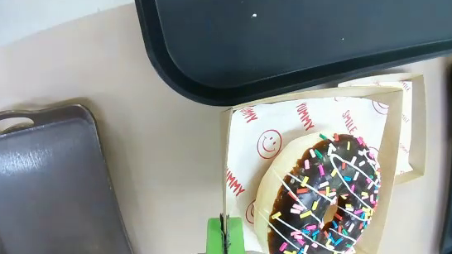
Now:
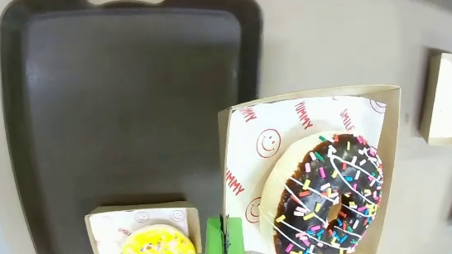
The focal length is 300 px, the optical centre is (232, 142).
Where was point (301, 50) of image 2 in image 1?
[154, 133]
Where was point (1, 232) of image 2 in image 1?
out of view
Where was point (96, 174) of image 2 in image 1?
[36, 250]
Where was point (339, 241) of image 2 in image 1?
moved
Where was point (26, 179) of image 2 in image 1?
out of view
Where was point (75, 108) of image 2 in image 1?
[10, 206]
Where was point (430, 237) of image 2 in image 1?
out of view
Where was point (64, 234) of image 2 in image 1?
out of view
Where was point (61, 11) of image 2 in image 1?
out of view
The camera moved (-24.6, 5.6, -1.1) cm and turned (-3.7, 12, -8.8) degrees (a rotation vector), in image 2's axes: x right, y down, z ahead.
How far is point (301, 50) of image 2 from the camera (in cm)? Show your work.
Match in image 1: (154, 133)
Lens distortion: small
Without the rotation = (154, 133) rotated by (3.7, -12, 8.8) degrees = (86, 94)
Shift in x = 86 - 301 = -215 px
Pixels from centre = 86 - 232 = -146 px
Depth = (focal length × move right - pixels from centre × move ahead) / shift = (300 × (-24.6) - (-146) × (-1.1)) / (-215) = (-7380 - 160.6) / (-215) = -7540.6 / (-215) = 35.1 cm
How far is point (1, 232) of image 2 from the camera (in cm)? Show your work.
Match in image 1: out of view, so can't triangulate
Estimated depth ≈ 32.1 cm
